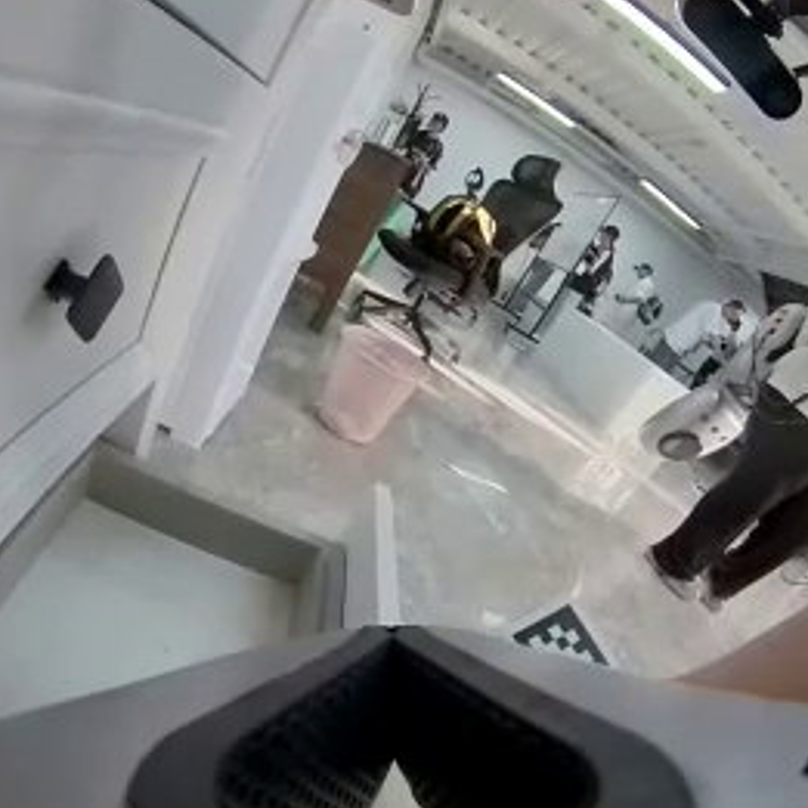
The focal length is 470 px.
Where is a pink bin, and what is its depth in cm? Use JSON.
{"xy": [376, 369], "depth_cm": 122.5}
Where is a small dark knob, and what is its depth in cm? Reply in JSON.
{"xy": [94, 298], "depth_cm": 16.1}
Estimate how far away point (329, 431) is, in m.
1.313
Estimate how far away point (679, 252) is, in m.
5.463
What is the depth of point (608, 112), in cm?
488.9
